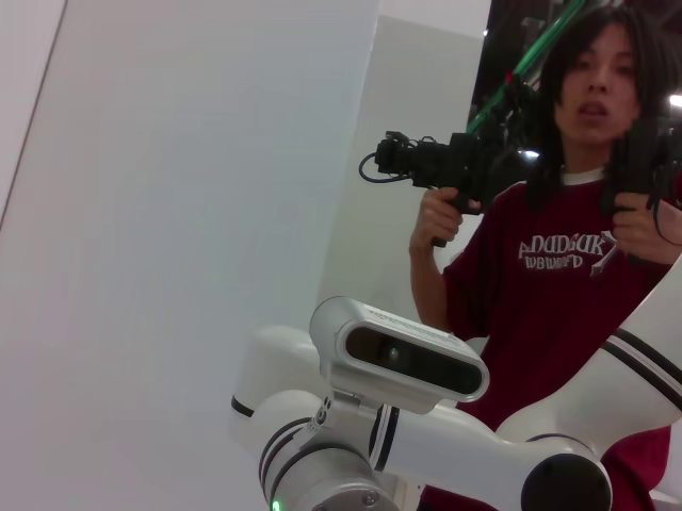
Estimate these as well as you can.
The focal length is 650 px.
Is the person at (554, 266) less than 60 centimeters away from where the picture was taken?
no
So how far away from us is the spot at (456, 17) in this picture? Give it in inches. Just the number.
75.5
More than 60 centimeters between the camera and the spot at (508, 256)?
yes
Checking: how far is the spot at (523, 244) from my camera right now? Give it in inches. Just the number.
43.5
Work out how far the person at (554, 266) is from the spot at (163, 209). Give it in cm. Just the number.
62.3
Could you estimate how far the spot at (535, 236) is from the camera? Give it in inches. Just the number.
43.0
